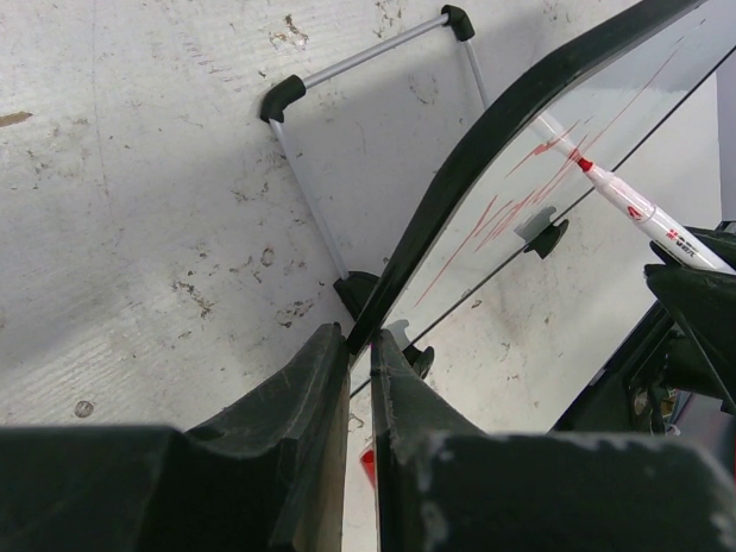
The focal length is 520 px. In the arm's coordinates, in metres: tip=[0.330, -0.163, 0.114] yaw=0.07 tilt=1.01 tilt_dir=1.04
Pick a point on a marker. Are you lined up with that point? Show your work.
Marker: pixel (635, 207)
Spot straight below the gripper: (206, 295)
Gap right in the image ≈ 0.095 m
Gap up in the image ≈ 0.038 m
Image right, in the arm's axes = (cos(yaw), sin(yaw)) = (cos(0.07), sin(0.07)) = (0.998, 0.070)
Image up, in the arm's axes = (-sin(yaw), cos(yaw)) = (-0.070, 0.998)
Move = gap right × image right + gap up × image up = 0.095 × (0.998, 0.070) + 0.038 × (-0.070, 0.998) = (0.092, 0.045) m
New position = tip + move = (0.330, -0.163) + (0.092, 0.045) = (0.422, -0.118) m
Distance to move = √(0.092² + 0.045²) = 0.102 m
Lined up (within 0.02 m)? 0.102 ≥ 0.02, so no
